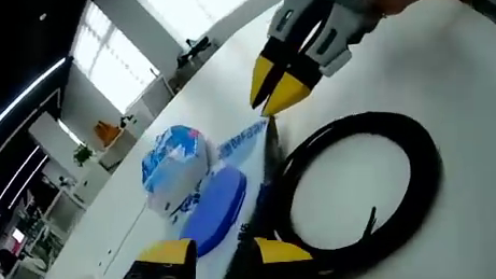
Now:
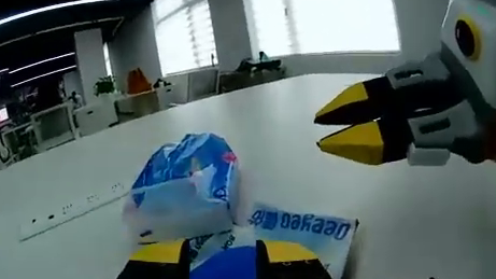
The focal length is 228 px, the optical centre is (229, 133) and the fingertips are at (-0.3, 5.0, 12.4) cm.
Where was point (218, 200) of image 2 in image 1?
[192, 157]
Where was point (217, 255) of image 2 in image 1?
[209, 185]
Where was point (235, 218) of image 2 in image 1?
[209, 162]
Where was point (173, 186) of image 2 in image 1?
[163, 165]
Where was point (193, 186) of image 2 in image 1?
[172, 158]
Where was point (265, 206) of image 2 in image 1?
[223, 144]
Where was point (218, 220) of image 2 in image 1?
[199, 168]
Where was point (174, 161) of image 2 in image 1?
[156, 154]
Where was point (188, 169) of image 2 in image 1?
[166, 152]
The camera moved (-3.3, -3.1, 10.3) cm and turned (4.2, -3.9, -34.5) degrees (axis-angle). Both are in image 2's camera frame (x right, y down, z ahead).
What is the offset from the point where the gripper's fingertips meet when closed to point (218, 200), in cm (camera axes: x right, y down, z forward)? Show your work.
Same point in image 1: (192, 157)
Lens distortion: small
Without the rotation = (192, 157) rotated by (-4.2, 3.9, 34.5) degrees = (195, 152)
Shift in y = 152 − 200 = -48 px
Pixels from centre = 152 − 133 = 19 px
Depth = (focal length × move down − pixels from centre × move ahead) / shift = (228 × (-3.1) − 19 × 10.3) / (-48) = (-706.8 − 195.7) / (-48) = -902.5 / (-48) = 18.8 cm
Right of the camera ≈ -0.9 cm
Down from the camera ≈ 5.7 cm
Offset = (right, down, depth) − fingertips = (-0.9, 5.7, 18.8) − (-0.3, 5.0, 12.4) = (-0.6, 0.7, 6.4) cm
Would the fingertips close on that exact spot? no
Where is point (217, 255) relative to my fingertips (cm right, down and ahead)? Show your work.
Same point in image 1: (209, 185)
Lens distortion: too large to triangulate
Depth ≈ 14.5 cm
Right of the camera ≈ -0.8 cm
Down from the camera ≈ 8.6 cm
Offset = (right, down, depth) − fingertips = (-0.8, 8.6, 14.5) − (-0.3, 5.0, 12.4) = (-0.5, 3.6, 2.1) cm
Would the fingertips close on that exact spot? no
